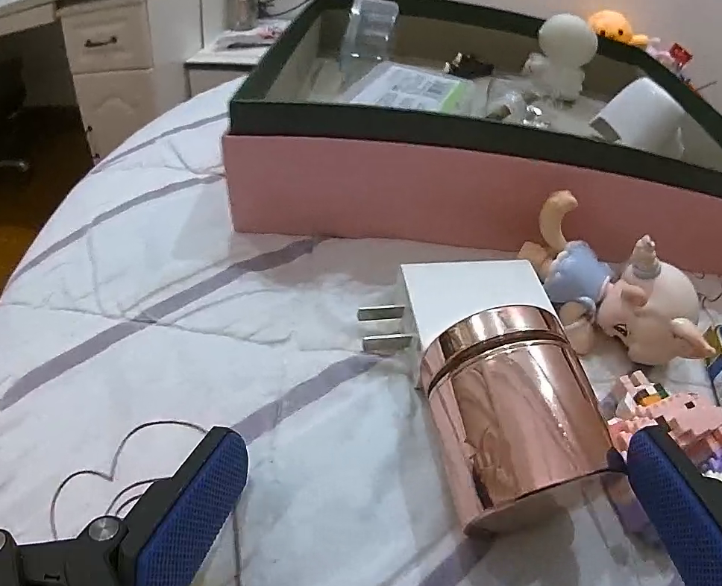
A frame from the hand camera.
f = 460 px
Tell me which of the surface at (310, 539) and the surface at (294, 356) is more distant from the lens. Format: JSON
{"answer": "surface at (294, 356)"}
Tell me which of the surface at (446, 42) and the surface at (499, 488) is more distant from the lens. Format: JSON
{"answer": "surface at (446, 42)"}
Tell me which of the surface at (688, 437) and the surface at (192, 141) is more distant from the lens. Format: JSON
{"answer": "surface at (192, 141)"}
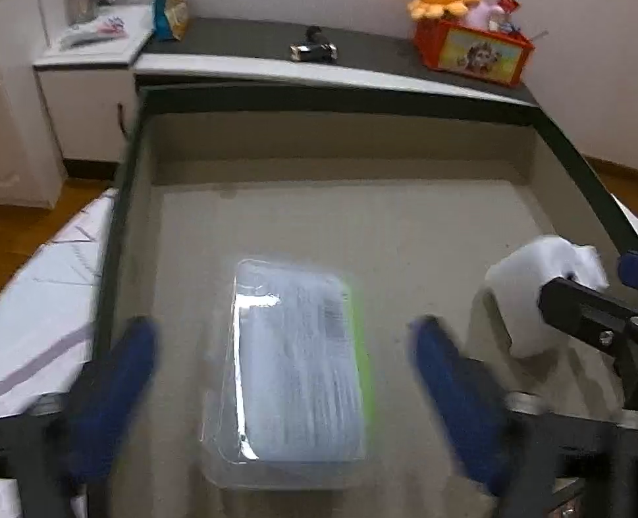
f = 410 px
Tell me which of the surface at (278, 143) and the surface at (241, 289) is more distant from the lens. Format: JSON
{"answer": "surface at (278, 143)"}
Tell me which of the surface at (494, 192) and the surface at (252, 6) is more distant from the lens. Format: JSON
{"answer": "surface at (252, 6)"}
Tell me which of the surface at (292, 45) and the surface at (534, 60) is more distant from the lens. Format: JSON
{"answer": "surface at (534, 60)"}
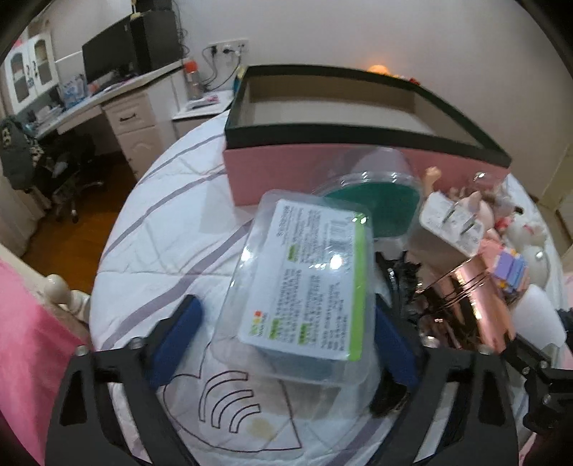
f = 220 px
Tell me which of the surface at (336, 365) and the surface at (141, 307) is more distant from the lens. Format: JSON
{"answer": "surface at (141, 307)"}
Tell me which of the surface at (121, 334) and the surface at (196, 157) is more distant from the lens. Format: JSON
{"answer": "surface at (196, 157)"}
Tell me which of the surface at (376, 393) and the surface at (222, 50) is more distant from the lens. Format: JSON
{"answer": "surface at (222, 50)"}
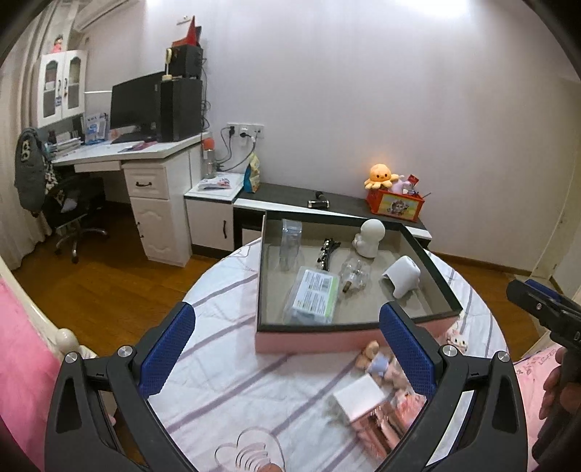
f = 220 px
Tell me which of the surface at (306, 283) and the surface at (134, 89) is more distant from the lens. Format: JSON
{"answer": "surface at (134, 89)"}
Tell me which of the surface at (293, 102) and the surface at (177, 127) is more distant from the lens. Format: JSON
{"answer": "surface at (293, 102)"}
